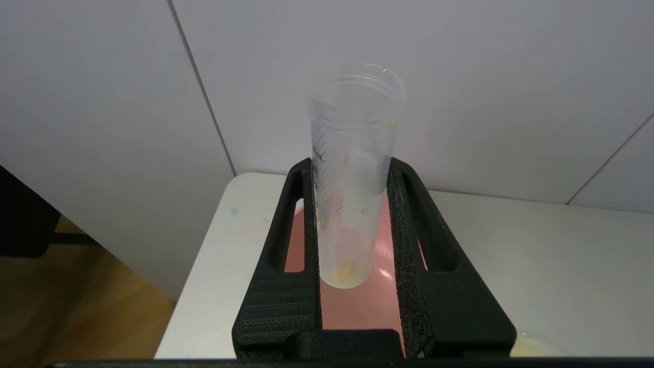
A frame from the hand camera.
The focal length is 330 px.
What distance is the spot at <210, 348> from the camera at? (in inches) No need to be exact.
12
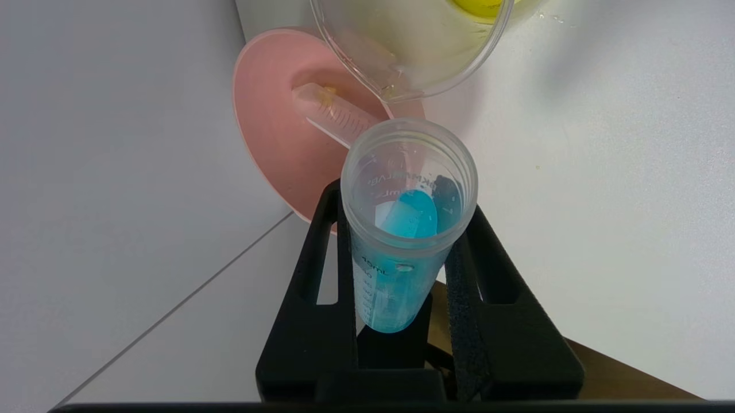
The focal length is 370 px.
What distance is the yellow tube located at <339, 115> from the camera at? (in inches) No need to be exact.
11
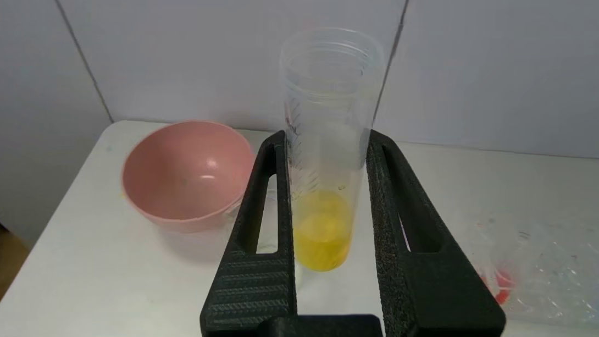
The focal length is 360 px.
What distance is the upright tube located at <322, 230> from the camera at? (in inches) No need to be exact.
5
